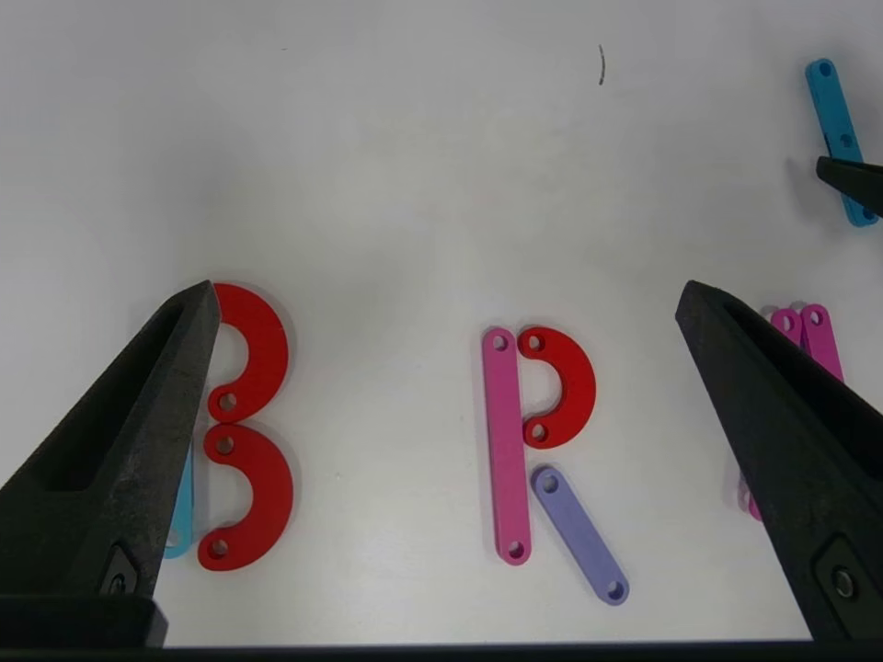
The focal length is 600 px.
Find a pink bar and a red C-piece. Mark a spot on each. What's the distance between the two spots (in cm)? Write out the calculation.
Pink bar: pixel (500, 359), depth: about 33.5 cm
Red C-piece: pixel (545, 346), depth: about 34.4 cm
Gap in the image plane: about 2.9 cm
Depth gap = 34.4 - 33.5 = 0.9 cm
Total distance = sqrt(gap in the image plane^2 + depth gap^2) = sqrt(2.9^2 + 0.9^2) = 3.0 cm
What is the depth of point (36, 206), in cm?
30.5
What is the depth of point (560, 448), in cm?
34.1
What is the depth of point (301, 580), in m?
0.31
